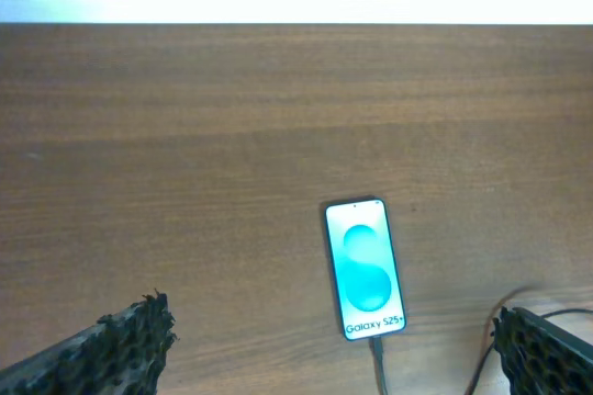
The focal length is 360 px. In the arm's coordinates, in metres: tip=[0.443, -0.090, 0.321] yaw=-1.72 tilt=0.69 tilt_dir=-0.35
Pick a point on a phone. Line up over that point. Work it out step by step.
Phone: pixel (369, 296)
Spot straight below the gripper: (292, 285)
Gap right in the image ≈ 0.089 m
Gap up in the image ≈ -0.012 m
Image right, in the arm's axes = (cos(yaw), sin(yaw)) = (cos(-1.72), sin(-1.72)) = (-0.149, -0.989)
Image up, in the arm's axes = (-sin(yaw), cos(yaw)) = (0.989, -0.149)
Move = gap right × image right + gap up × image up = 0.089 × (-0.149, -0.989) + (-0.012) × (0.989, -0.149) = (-0.025, -0.086) m
New position = tip + move = (0.443, -0.090) + (-0.025, -0.086) = (0.418, -0.176) m
Distance to move = √((-0.025)² + (-0.086)²) = 0.090 m
Already lined up (within 0.02 m)? 0.090 ≥ 0.02, so no
